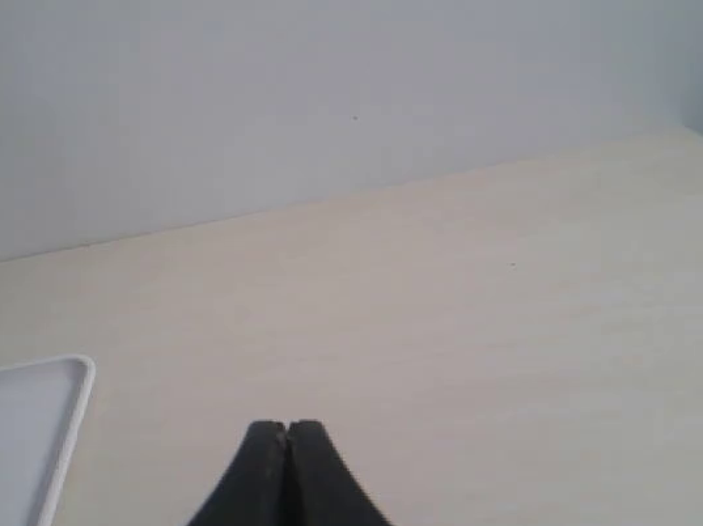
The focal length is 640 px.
The scene depth at the tray at (51, 465) is 40.7 cm.
In the gripper frame, the vertical correction needed to align with the tray at (51, 465) is 17.4 cm down.
Measured sideways from the fingers, the position of the tray at (51, 465) is 14.3 cm left.
